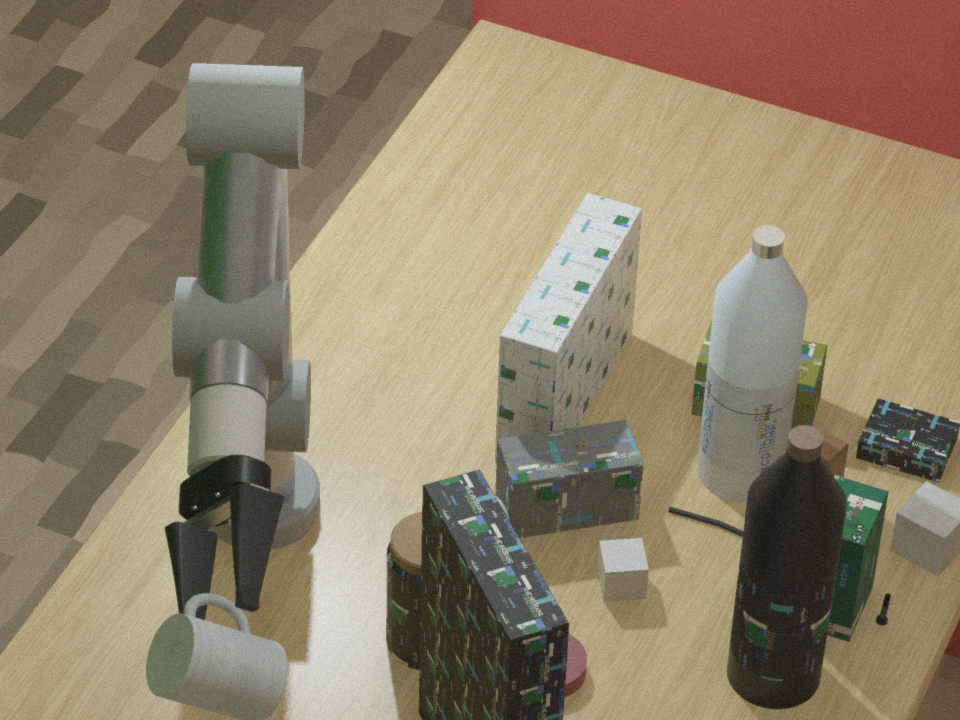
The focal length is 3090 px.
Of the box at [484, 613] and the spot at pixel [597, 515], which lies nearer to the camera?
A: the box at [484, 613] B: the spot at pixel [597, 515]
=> A
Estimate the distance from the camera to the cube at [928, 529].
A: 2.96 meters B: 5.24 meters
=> A
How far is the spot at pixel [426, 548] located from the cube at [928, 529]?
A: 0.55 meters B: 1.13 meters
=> A
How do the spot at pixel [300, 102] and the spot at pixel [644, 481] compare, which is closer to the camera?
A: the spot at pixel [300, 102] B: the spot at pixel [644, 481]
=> A
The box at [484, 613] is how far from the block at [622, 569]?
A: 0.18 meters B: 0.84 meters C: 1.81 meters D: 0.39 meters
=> D
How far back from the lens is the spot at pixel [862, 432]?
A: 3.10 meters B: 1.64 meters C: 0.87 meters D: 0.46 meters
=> A
